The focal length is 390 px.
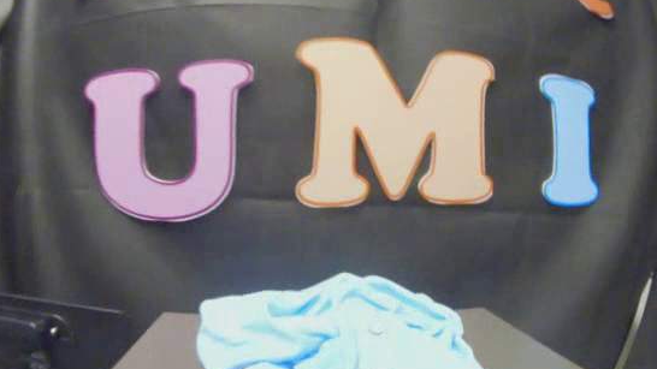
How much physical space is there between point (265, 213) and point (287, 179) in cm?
7.3

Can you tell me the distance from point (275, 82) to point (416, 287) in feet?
1.520

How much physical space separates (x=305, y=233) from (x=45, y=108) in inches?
22.15

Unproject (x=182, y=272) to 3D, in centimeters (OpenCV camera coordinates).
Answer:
(-25.4, 16.8, 63.2)

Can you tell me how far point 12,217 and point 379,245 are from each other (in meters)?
0.692

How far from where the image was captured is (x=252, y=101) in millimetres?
617

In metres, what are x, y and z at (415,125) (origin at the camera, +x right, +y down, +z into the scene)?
(0.142, -0.114, 0.632)

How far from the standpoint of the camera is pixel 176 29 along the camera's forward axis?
60.3 cm

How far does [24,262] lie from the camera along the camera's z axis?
23.31 inches

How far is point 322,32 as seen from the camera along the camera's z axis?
2.038 feet

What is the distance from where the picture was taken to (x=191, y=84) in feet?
2.005

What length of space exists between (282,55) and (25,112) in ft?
1.633

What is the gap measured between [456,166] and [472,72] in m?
0.199

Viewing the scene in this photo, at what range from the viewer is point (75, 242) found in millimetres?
617

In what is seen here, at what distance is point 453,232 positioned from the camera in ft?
2.149

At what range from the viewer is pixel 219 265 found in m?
0.633

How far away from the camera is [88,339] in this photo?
366mm

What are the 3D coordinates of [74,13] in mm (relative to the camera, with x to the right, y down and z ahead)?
(-480, -402, 574)
